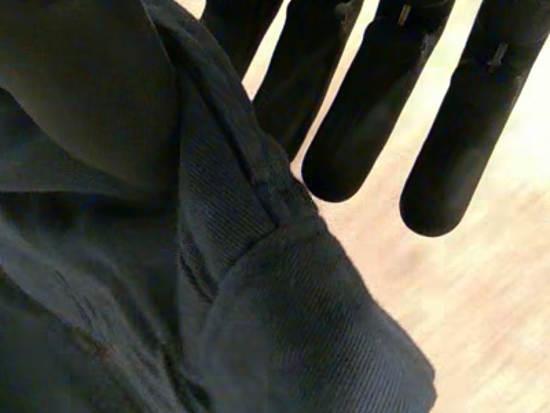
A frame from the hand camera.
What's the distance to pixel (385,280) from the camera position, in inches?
23.0
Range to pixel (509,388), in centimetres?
53.6
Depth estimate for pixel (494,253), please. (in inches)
22.3
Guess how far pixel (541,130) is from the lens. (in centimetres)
58.2
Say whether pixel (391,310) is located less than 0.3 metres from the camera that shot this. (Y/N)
N
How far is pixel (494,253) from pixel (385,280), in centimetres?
11.5
